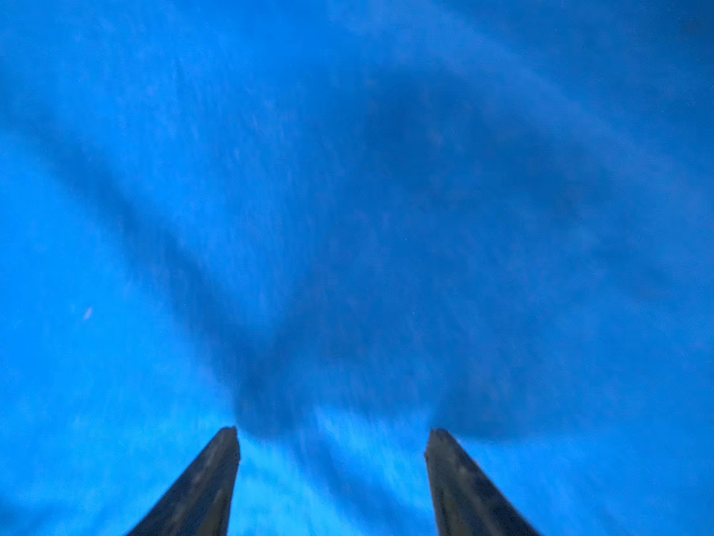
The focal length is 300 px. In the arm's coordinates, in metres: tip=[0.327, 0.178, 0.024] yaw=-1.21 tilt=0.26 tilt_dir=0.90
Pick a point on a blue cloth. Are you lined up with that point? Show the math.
Blue cloth: at (332, 226)
Where the gripper would land: (330, 414)
Offset right in the image: about 0.001 m
Offset up in the image: about 0.062 m
Image right, in the arm's axes = (cos(yaw), sin(yaw)) = (cos(-1.21), sin(-1.21)) = (0.353, -0.936)
Image up, in the arm's axes = (-sin(yaw), cos(yaw)) = (0.936, 0.353)
Move = offset right * image right + offset up * image up = 0.001 * (0.353, -0.936) + 0.062 * (0.936, 0.353) = (0.058, 0.021) m
Target = tip + move = (0.327, 0.178) + (0.058, 0.021) = (0.385, 0.199) m
Distance to move = sqrt(0.058^2 + 0.021^2) = 0.062 m
Lined up (within 0.02 m)? 0.062 >= 0.02, so no
